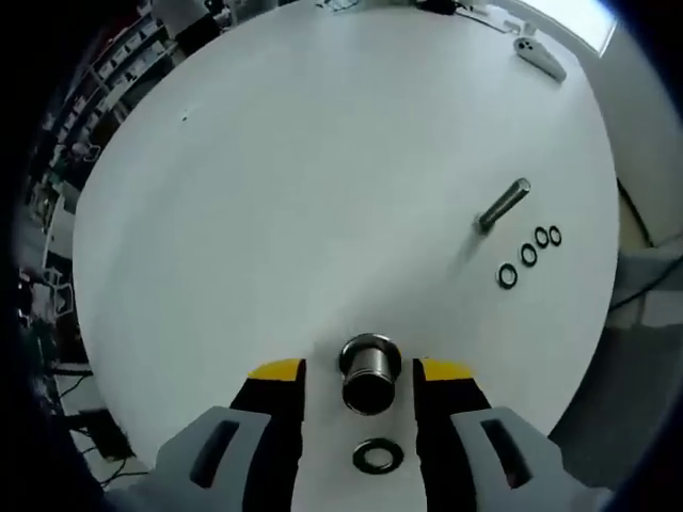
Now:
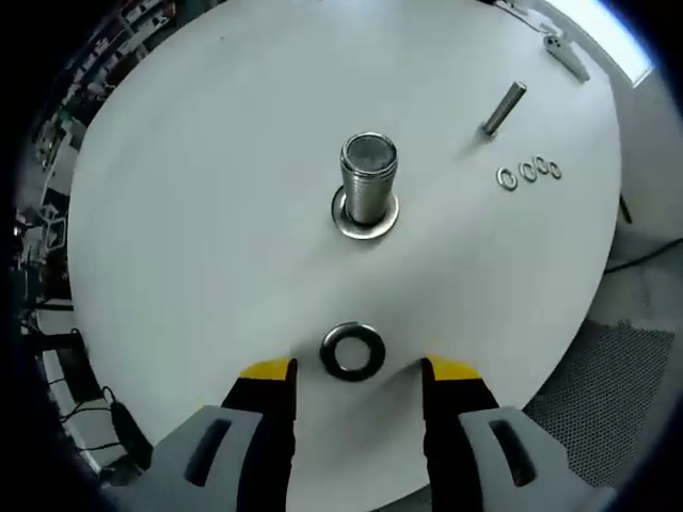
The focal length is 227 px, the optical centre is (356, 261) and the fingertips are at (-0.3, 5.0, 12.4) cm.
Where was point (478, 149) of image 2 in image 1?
[478, 248]
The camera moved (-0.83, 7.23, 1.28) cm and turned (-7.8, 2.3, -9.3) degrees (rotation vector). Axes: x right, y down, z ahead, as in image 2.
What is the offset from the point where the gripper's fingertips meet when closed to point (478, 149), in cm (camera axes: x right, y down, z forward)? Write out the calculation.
Same point in image 1: (478, 248)
Lens distortion: too large to triangulate
Estimated depth ≈ 14.3 cm
Right of the camera ≈ 9.6 cm
Down from the camera ≈ -8.7 cm
From the fingertips = (right, down, depth) − fingertips = (9.6, -8.7, 14.3) − (-0.3, 5.0, 12.4) = (9.9, -13.7, 1.9) cm
Would the fingertips close on that exact spot? no
